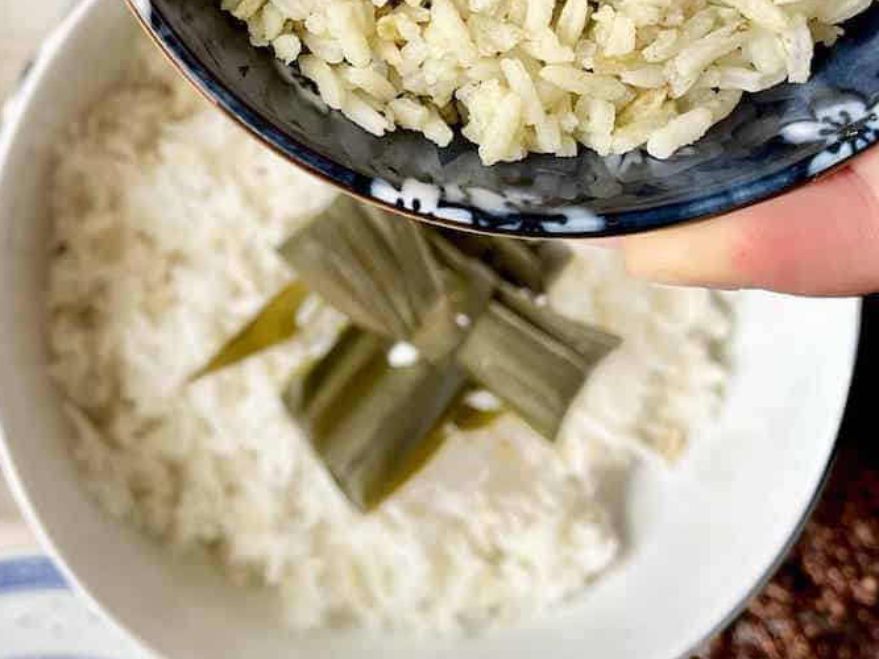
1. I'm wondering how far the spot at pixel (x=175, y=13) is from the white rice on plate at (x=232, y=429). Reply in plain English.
They're about 0.169m apart.
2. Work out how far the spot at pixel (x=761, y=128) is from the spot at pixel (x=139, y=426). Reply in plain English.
0.193m
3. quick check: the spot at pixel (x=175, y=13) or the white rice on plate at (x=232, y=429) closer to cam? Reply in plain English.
The spot at pixel (x=175, y=13) is closest.
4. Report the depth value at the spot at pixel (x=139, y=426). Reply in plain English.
Around 0.608m.
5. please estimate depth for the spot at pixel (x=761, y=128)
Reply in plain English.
It's about 0.460m away.
